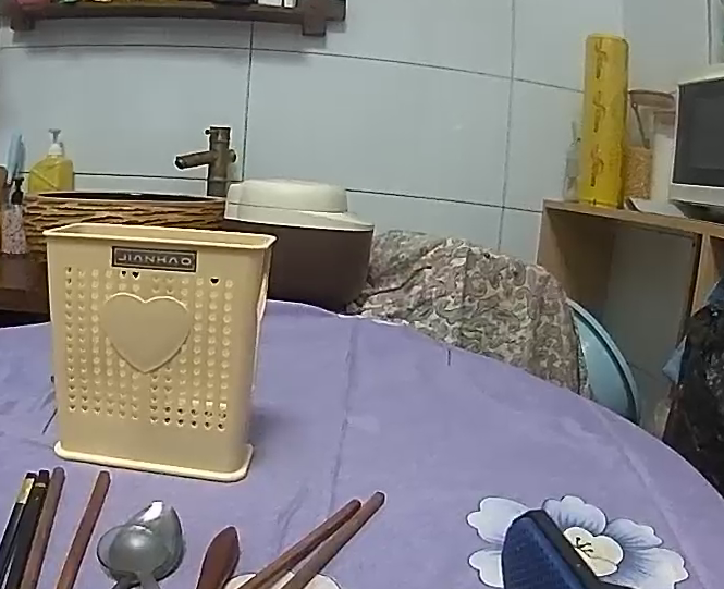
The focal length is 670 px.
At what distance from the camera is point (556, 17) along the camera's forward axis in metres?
1.456

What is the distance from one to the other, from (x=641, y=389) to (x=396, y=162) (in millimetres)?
719

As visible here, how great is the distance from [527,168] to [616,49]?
36.0cm

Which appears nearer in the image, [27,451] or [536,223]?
[27,451]

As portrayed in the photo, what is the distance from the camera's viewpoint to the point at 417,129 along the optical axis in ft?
4.799

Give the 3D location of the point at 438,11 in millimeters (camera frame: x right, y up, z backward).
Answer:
(192, 636, -1422)

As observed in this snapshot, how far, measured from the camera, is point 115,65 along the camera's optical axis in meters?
1.351

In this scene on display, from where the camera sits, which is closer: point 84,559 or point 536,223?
point 84,559

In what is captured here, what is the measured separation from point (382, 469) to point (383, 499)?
49 millimetres

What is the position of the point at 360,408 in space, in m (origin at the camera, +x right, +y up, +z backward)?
(0.000, -0.098, -0.573)

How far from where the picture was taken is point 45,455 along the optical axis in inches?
16.09

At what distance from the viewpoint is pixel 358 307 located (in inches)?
41.88

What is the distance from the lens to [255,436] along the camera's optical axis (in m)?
0.494

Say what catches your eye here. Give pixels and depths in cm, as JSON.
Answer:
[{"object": "dark wooden spoon", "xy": [216, 572], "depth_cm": 30.1}, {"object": "cream plastic holder", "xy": [161, 354], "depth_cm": 39.7}, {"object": "grey metal spoon", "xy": [123, 583], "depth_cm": 28.5}]

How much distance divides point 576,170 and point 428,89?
14.96 inches

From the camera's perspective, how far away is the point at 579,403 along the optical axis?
0.641m

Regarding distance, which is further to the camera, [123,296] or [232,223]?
[232,223]

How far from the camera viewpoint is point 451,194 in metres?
1.498
